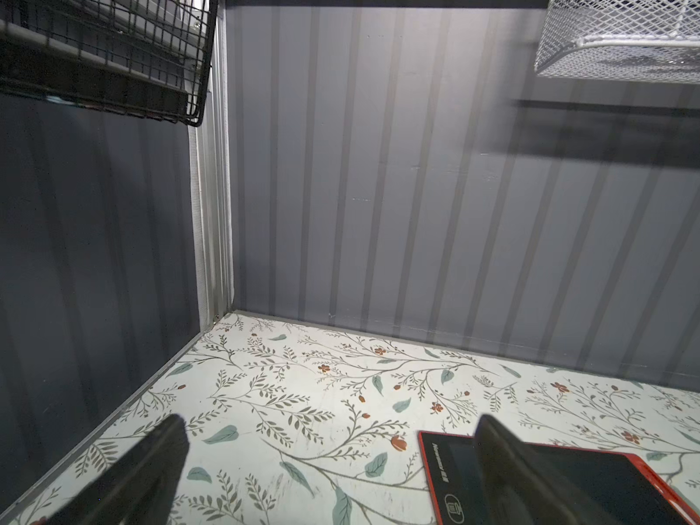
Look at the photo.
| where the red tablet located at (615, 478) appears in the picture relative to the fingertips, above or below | below |
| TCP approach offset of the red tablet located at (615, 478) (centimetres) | 9.6 |
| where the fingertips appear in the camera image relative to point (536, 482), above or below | above |
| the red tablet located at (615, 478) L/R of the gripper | right |
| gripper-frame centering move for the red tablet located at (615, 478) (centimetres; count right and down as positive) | [26.8, 20.5] |
